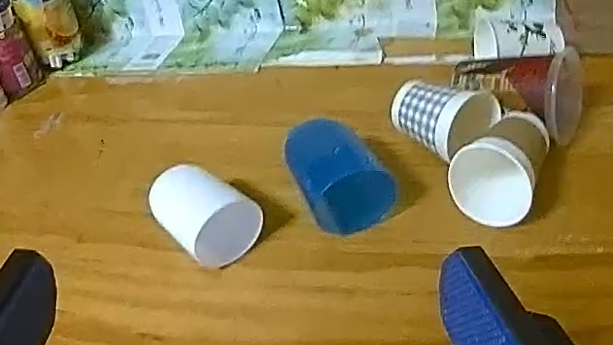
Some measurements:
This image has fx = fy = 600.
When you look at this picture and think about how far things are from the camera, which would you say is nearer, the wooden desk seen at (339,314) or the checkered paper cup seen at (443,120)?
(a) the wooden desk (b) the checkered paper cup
(a) the wooden desk
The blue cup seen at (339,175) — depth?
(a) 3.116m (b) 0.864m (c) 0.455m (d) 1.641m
(c) 0.455m
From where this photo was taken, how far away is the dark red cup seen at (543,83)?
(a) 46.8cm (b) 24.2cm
(a) 46.8cm
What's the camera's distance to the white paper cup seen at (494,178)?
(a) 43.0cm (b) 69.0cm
(a) 43.0cm
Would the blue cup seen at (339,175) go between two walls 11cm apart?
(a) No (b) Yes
(b) Yes
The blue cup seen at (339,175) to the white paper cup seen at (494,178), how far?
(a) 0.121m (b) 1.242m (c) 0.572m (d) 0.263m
(a) 0.121m
